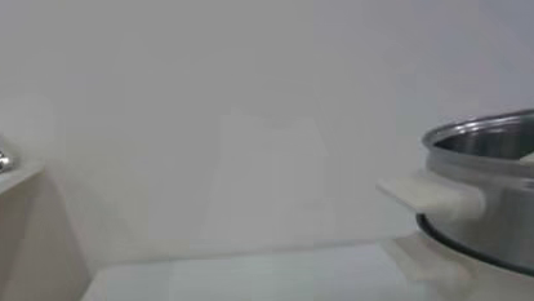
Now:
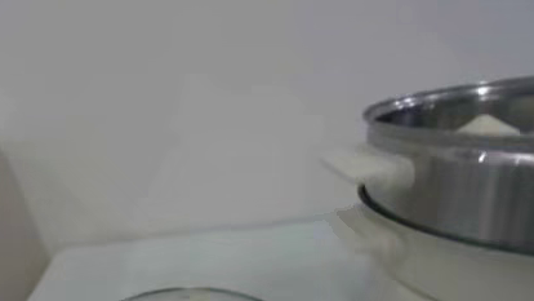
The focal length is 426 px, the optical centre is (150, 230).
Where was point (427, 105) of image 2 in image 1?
[493, 129]
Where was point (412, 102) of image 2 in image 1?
[475, 127]
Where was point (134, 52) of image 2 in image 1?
[181, 75]
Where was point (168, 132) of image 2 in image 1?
[212, 154]
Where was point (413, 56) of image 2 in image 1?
[469, 77]
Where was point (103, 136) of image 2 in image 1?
[148, 157]
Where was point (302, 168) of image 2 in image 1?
[349, 191]
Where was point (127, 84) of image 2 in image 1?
[172, 107]
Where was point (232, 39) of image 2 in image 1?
[279, 62]
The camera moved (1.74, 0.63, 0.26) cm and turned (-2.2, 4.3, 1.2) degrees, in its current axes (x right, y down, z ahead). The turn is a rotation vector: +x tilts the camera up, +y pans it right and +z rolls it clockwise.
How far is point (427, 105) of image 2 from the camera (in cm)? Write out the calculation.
In image 1: (493, 129)
Lens distortion: too large to triangulate
Depth ≈ 43.0 cm
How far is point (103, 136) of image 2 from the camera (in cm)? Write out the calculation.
In image 1: (148, 157)
Lens distortion: small
Corrected for the turn = (148, 157) rotated by (2.2, -4.3, -1.2) degrees = (114, 140)
Shift in x = 114 − 103 = 11 px
Pixels from centre = 114 − 150 = -36 px
Depth = (focal length × move right − pixels from centre × move ahead) ÷ shift = (426 × 1.74 − (-36) × 0.26) ÷ 11 = (741.24 − (-9.36)) ÷ 11 = 750.6 ÷ 11 = 68.2 cm
